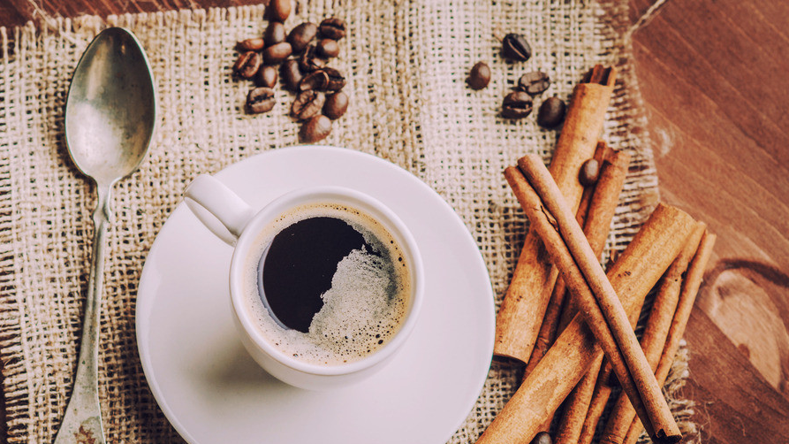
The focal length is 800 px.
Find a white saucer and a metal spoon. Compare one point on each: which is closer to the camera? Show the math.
White saucer: pixel (285, 412), depth ~ 25.8 cm
Metal spoon: pixel (105, 161), depth ~ 29.4 cm
Depths: 25.8 < 29.4
Closer to the camera: white saucer
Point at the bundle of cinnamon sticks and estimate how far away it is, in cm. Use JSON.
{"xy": [590, 316], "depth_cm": 27.2}
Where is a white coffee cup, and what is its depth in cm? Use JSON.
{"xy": [247, 240], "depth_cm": 23.2}
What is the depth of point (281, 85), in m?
0.305
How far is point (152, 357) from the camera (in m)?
0.257
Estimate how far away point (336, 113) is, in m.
0.299
